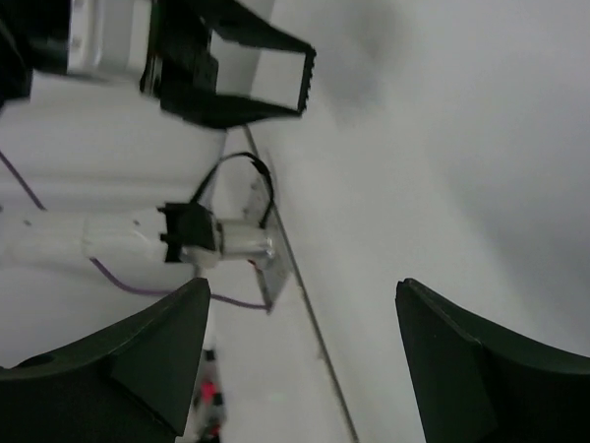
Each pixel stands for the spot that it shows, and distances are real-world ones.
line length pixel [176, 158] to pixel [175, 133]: 0.072 m
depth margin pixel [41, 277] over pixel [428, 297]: 0.998 m
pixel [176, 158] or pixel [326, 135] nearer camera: pixel [326, 135]
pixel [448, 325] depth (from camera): 0.093 m
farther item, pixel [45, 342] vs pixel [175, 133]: pixel [45, 342]
